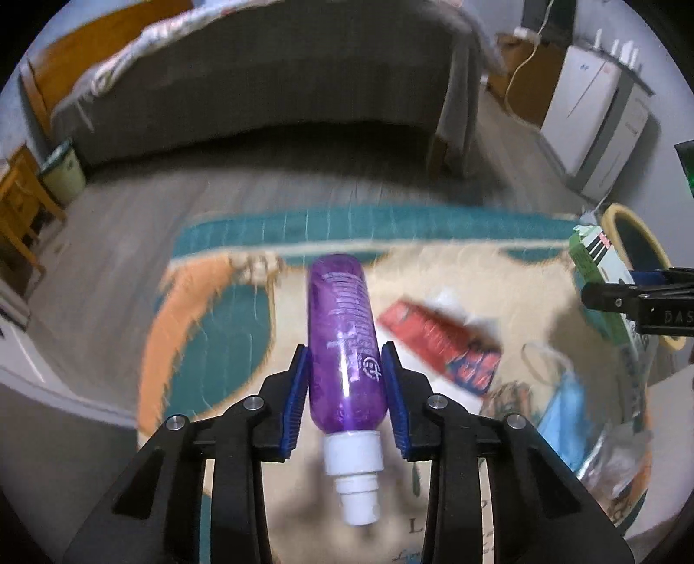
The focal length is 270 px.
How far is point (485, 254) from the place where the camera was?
0.222 meters

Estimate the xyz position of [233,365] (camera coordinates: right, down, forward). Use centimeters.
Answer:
(-8.3, 5.7, 17.6)

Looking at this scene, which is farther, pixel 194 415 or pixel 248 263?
pixel 248 263

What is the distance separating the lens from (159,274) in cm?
49.1

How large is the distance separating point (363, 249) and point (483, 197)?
57.2 centimetres

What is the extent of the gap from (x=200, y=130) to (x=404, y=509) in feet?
3.075

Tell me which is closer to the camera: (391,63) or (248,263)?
(248,263)

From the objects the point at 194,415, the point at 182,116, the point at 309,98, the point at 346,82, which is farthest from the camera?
the point at 182,116

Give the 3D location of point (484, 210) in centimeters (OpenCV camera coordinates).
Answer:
(14.3, -8.0, 24.6)

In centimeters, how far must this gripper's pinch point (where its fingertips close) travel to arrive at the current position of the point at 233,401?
9.7

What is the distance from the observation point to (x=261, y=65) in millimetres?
452

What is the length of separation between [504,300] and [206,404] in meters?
0.252

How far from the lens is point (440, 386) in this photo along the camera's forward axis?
15.7 centimetres

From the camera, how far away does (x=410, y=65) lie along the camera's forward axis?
40.5cm

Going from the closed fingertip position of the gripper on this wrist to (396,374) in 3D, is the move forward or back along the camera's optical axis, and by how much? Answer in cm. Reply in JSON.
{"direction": "back", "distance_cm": 3.7}

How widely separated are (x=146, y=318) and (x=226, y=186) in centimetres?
39.7

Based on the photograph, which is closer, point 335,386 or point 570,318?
point 335,386

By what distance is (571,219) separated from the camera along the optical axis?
0.256 meters

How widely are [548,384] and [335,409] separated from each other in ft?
0.631

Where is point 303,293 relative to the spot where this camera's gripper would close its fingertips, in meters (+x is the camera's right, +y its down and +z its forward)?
(-0.033, -0.029, 0.073)

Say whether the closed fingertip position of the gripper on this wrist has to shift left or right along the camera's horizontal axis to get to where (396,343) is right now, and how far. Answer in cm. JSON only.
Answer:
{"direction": "right", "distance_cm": 3.2}

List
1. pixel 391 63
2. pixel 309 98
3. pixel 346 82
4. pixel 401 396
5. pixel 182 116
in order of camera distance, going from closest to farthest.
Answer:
pixel 401 396, pixel 391 63, pixel 346 82, pixel 309 98, pixel 182 116

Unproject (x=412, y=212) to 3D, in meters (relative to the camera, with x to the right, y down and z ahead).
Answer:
(0.061, -0.069, 0.239)

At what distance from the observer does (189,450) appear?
0.055 m

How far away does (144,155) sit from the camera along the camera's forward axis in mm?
783

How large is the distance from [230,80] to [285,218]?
1.921ft

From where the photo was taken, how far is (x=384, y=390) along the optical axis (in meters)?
0.096
